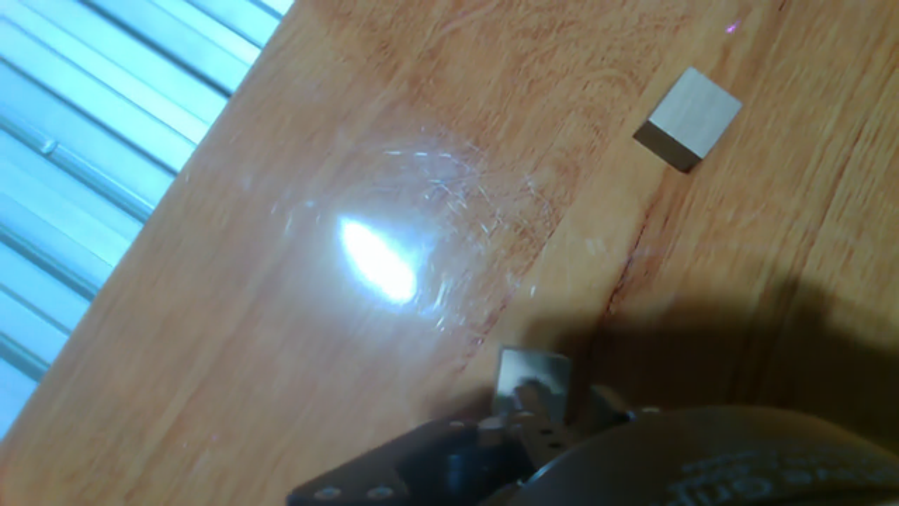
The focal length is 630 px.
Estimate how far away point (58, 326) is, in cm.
30.4
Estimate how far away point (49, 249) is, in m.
0.307
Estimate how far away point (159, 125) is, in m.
0.310
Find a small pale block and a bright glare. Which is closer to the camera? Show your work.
Small pale block: at (681, 131), depth ≈ 27.6 cm
Bright glare: at (385, 271), depth ≈ 30.4 cm
Compare the depths: 27.6 < 30.4
Closer: small pale block
